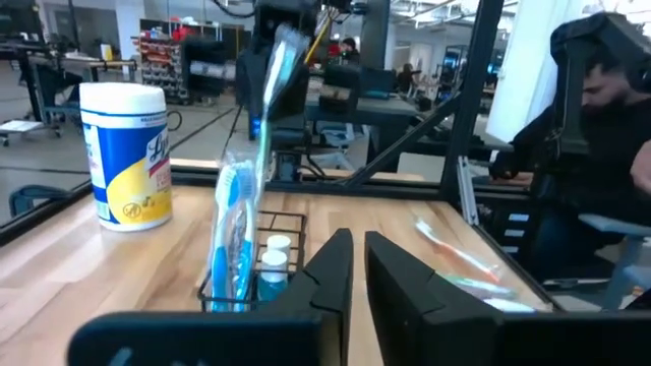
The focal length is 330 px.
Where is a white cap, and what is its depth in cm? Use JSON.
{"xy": [275, 258], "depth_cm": 29.7}
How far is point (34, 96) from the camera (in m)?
3.571
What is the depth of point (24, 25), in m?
3.380
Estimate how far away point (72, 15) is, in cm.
398.3
